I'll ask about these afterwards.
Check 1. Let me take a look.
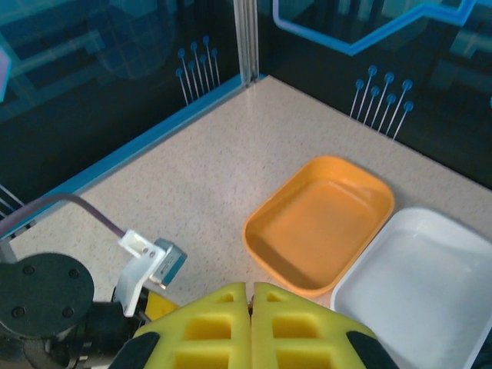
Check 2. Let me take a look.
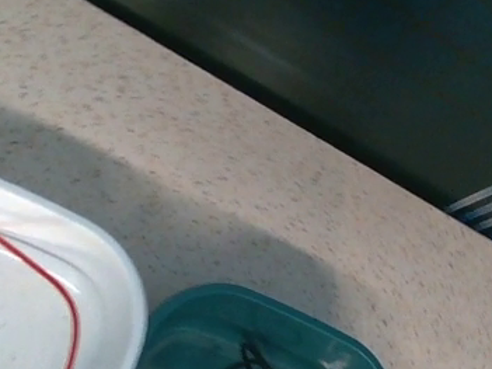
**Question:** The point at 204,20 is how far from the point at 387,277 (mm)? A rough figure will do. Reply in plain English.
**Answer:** The distance separating the point at 387,277 and the point at 204,20 is roughly 233 millimetres.

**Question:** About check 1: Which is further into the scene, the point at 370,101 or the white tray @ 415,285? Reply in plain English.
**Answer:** When the point at 370,101 and the white tray @ 415,285 are compared by camera distance, the farther is the point at 370,101.

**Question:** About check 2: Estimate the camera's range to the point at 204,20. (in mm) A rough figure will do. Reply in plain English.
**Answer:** By my estimate, the point at 204,20 is 384 millimetres from the camera.

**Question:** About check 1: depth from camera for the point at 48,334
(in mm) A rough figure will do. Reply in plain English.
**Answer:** The estimated depth of the point at 48,334 from the camera is 185 millimetres.

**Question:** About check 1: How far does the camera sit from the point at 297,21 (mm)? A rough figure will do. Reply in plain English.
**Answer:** Along the camera's viewing axis, the point at 297,21 is 656 millimetres out.

